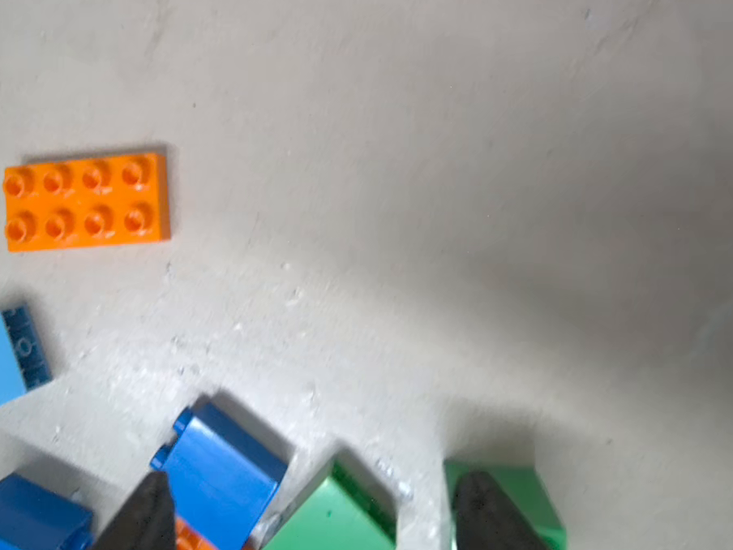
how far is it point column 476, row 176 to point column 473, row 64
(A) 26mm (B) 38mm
(B) 38mm

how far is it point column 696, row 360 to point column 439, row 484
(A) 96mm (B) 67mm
(A) 96mm

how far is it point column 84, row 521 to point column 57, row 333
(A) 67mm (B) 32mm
(A) 67mm

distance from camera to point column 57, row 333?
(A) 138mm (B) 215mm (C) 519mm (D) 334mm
(B) 215mm

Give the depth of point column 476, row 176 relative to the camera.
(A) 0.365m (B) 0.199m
(B) 0.199m

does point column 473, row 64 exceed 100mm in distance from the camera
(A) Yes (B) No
(A) Yes

